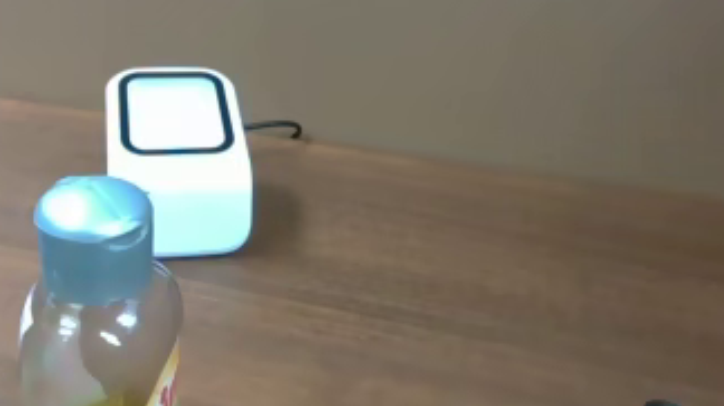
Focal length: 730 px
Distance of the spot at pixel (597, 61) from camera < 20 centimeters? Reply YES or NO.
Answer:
NO
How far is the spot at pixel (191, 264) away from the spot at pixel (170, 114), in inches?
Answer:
4.0 inches
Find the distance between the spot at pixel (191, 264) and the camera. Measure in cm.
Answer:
45.1 centimeters
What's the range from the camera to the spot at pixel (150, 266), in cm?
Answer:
19.7 centimeters
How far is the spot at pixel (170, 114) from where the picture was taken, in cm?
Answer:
46.9 centimeters
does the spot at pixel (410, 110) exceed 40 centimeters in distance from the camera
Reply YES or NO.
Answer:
YES
